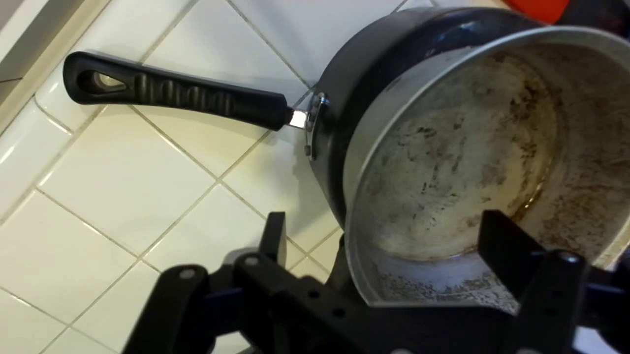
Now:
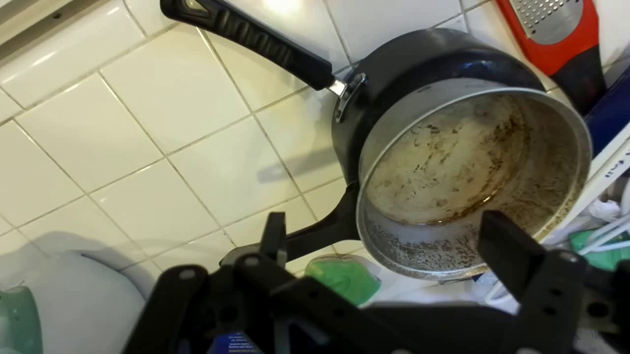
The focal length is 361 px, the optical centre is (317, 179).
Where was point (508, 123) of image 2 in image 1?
[525, 92]
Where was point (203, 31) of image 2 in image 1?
[132, 107]
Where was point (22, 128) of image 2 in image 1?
out of view
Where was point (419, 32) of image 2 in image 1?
[376, 22]
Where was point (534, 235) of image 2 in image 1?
[621, 230]
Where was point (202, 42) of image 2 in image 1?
[136, 118]
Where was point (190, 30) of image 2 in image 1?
[118, 110]
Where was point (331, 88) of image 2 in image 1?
[292, 123]
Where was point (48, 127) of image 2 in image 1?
[4, 263]
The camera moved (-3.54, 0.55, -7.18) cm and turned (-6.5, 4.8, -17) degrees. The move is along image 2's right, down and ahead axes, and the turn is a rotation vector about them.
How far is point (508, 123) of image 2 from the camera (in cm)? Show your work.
Same point in image 1: (525, 92)
Lens distortion: small
With the camera's turn undone = (525, 92) rotated by (6.5, -4.8, 17) degrees = (513, 113)
Shift in y = 113 - 123 = -10 px
Pixels from centre = 113 - 179 = -66 px
Depth = (focal length * move down - pixels from centre * move ahead) / shift = (361 * 0.55 - (-66) * (-7.18)) / (-10) = (198.55 - 473.88) / (-10) = -275.33 / (-10) = 27.5 cm
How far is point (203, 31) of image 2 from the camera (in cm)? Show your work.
Same point in image 1: (132, 107)
Lens distortion: small
With the camera's turn undone = (132, 107) rotated by (6.5, -4.8, 17) degrees = (123, -2)
Shift in x = 123 - 203 = -80 px
Pixels from centre = 123 - 317 = -194 px
Depth = (focal length * move right - pixels from centre * move ahead) / shift = (361 * (-3.54) - (-194) * (-7.18)) / (-80) = (-1277.94 - 1392.92) / (-80) = -2670.86 / (-80) = 33.4 cm
